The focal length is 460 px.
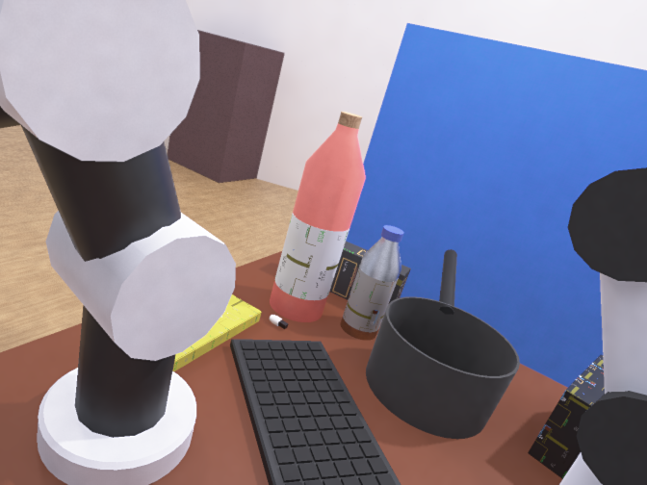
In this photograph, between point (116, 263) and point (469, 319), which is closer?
point (116, 263)

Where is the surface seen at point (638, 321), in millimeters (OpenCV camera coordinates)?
(231, 59, 358)

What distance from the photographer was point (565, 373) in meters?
1.00

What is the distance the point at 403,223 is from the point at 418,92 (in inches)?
11.68

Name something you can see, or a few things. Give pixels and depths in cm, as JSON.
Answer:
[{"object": "pot", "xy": [431, 382], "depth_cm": 53.3}, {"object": "bottle", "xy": [374, 286], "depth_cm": 67.1}]

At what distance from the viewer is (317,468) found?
0.44 m

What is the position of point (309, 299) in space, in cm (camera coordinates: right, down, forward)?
(-2.2, 8.6, 68.7)

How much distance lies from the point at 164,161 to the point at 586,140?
0.86 metres

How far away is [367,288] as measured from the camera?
2.217ft

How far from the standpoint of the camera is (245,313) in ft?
2.12

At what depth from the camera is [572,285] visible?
0.96m

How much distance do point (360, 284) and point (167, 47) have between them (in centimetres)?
49.1

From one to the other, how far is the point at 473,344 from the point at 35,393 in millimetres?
549

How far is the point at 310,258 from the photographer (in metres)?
0.66

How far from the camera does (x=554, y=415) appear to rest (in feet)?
1.81

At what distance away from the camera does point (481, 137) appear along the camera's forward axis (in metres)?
0.99

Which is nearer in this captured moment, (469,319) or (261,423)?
(261,423)

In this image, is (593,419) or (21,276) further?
(21,276)
